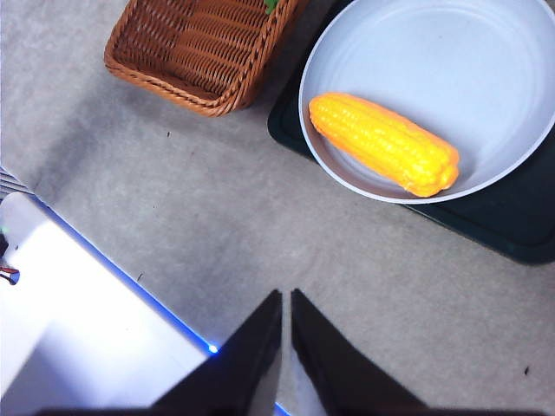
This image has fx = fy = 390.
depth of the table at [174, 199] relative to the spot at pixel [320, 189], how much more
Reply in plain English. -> The table at [174, 199] is farther from the camera than the spot at pixel [320, 189] by 6.3 centimetres.
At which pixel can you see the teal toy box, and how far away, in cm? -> I can't answer that: there isn't a teal toy box in the photo.
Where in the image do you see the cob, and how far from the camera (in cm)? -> [381, 143], 29.1 centimetres
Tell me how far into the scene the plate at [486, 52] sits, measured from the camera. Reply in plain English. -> The z-distance from the camera to the plate at [486, 52] is 31.7 centimetres.
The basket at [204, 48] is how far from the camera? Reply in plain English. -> The distance from the camera to the basket at [204, 48] is 44.1 centimetres.
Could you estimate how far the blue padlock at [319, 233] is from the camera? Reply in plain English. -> I don't see the blue padlock anywhere in the frame.
